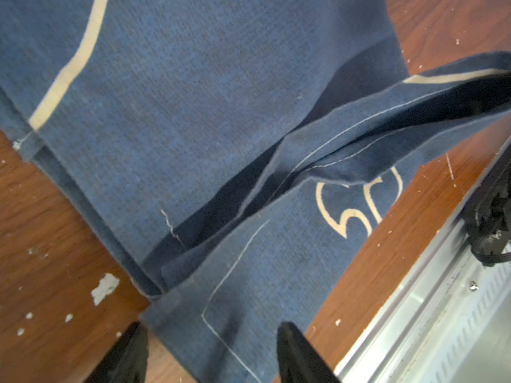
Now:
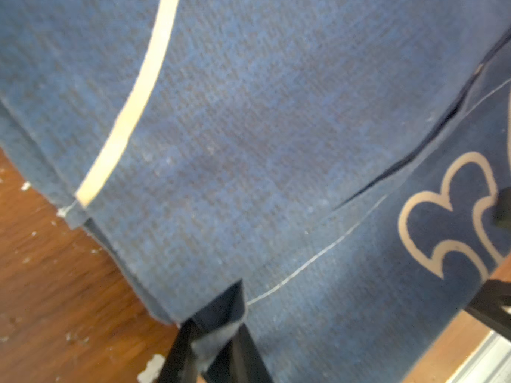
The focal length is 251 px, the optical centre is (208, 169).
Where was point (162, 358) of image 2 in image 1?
[113, 277]
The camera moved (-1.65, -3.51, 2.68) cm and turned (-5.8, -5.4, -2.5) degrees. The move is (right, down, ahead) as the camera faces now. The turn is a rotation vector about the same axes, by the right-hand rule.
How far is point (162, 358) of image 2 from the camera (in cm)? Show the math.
Same point in image 1: (113, 277)
Lens distortion: small, but non-square pixels can throw off triangulation
Estimated depth ≈ 9.5 cm
